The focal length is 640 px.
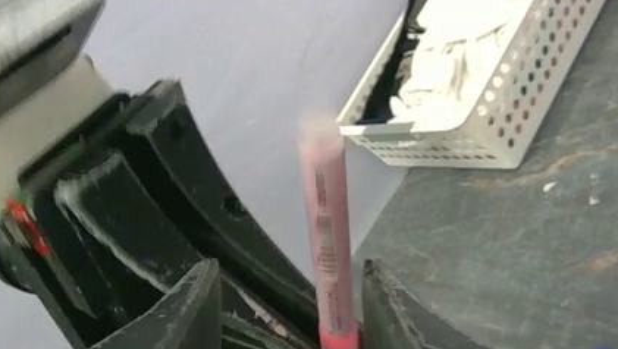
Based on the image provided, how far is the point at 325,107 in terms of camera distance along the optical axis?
0.721 m

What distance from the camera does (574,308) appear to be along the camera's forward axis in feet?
1.423

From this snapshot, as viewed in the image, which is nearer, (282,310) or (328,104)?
(282,310)

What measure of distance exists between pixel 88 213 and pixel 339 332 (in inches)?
3.31

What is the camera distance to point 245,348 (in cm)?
20.9

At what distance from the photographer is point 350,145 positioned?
72.5cm

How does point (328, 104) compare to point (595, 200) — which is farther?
point (328, 104)

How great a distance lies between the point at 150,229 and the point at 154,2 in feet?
1.576

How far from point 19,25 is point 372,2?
0.616m

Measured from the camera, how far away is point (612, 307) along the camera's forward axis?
1.355 ft

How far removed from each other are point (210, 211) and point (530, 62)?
16.79 inches

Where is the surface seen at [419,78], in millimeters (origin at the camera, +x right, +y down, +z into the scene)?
(104, -90, 605)

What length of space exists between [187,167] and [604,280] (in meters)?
0.336

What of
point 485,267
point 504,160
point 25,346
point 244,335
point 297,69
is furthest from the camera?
point 297,69

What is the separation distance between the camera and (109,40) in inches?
24.06

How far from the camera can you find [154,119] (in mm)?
202

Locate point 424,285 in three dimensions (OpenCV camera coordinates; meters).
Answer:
(0.103, 0.098, 0.560)

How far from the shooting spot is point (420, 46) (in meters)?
0.634

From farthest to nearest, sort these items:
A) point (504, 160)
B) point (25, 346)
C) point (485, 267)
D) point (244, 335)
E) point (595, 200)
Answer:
point (25, 346) > point (504, 160) > point (485, 267) > point (595, 200) > point (244, 335)

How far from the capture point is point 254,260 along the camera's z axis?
0.213 metres

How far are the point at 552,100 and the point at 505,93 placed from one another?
0.062m

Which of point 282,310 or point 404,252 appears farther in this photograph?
point 404,252

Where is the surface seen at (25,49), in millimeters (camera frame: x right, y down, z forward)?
(-70, -31, 156)
